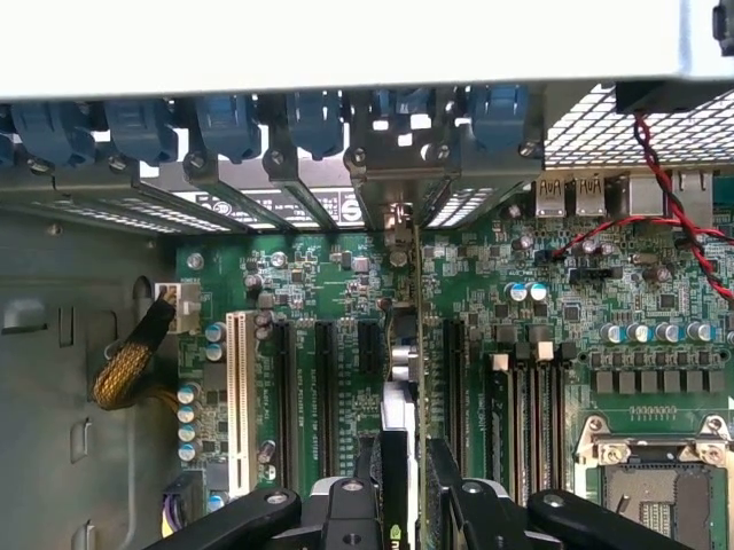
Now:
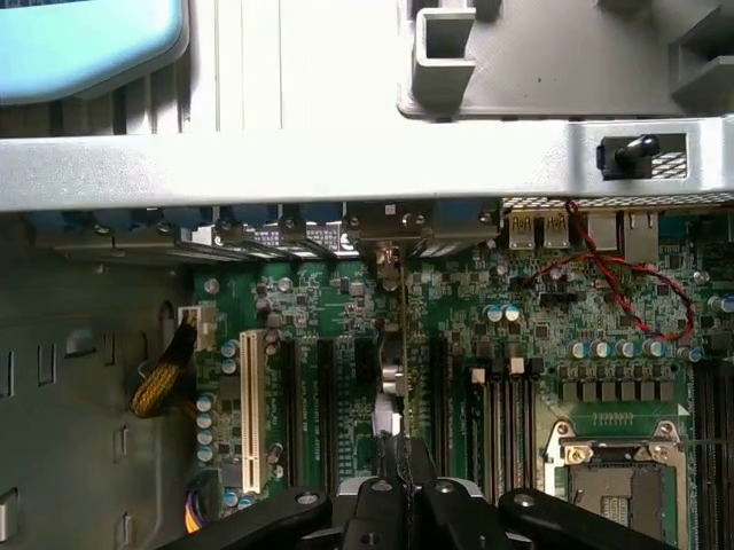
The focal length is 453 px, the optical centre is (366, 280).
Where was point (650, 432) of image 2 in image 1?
[696, 429]
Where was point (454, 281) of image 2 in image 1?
[471, 255]
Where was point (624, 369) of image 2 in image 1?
[666, 356]
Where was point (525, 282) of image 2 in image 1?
[554, 255]
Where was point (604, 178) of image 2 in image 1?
[724, 52]
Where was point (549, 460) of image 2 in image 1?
[581, 459]
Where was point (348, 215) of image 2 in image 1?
[351, 147]
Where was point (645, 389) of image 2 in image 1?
[691, 378]
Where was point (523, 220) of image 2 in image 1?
[552, 183]
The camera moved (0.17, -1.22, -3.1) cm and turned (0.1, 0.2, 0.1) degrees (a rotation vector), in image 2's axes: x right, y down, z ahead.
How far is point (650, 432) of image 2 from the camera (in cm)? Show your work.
Same point in image 1: (696, 429)
Lens distortion: small
Without the rotation = (696, 429) rotated by (-0.1, -0.2, -0.1) degrees = (694, 429)
Parallax in x = 694 - 650 = 44 px
Pixels from centre = 694 - 366 = 328 px
Depth = (focal length * move right - pixels from centre * move ahead) / parallax = (453 * 0.17 - 328 * (-3.1)) / 44 = (77.01 - (-1016.8)) / 44 = 1093.81 / 44 = 24.9 cm
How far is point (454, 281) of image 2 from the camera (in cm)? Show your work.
Same point in image 1: (471, 255)
Lens distortion: small
Without the rotation = (471, 255) rotated by (-0.1, -0.2, -0.1) degrees = (469, 256)
Parallax in y = 256 - 281 = -25 px
Pixels from centre = 256 - 280 = -24 px
Depth = (focal length * move down - pixels from centre * move ahead) / parallax = (453 * (-1.22) - (-24) * (-3.1)) / (-25) = (-552.66 - 74.4) / (-25) = -627.06 / (-25) = 25.1 cm
